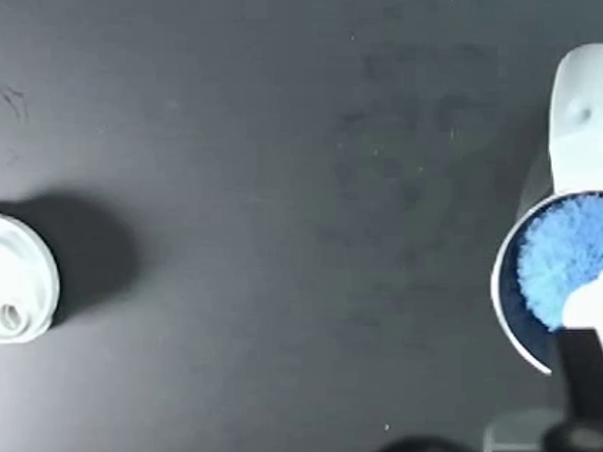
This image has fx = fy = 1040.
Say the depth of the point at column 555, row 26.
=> From the lens, the point at column 555, row 26 is about 59.6 cm away.
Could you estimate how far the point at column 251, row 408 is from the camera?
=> The camera sees the point at column 251, row 408 at a depth of 72.8 cm.
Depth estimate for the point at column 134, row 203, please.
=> Along the camera's viewing axis, the point at column 134, row 203 is 71.3 cm out.
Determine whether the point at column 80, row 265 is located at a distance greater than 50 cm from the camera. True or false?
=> true
